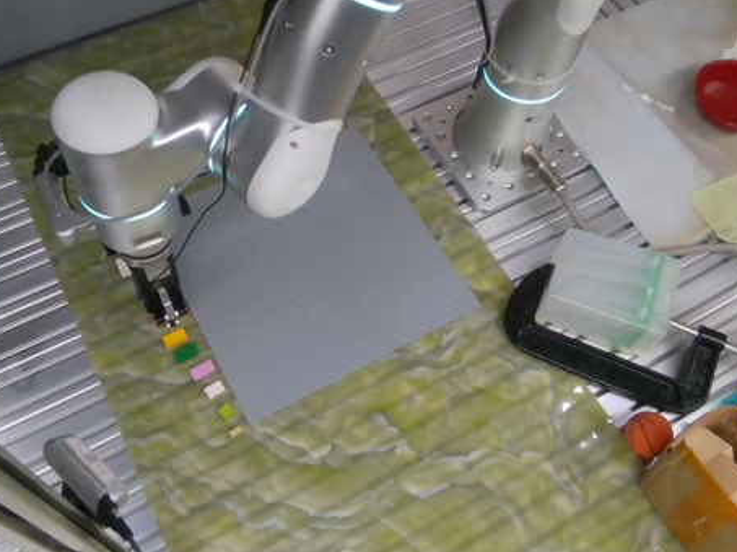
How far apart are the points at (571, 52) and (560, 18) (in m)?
0.086
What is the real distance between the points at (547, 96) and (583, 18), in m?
0.148
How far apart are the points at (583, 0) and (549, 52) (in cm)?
10.1
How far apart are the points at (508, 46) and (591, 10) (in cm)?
11.7
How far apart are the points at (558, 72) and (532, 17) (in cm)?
10.5
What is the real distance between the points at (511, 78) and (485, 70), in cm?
5.7
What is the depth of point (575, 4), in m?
0.902
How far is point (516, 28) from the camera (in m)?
0.991
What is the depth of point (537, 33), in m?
0.973
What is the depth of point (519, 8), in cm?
97.4
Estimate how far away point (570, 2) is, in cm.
90.1
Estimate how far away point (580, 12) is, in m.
0.924
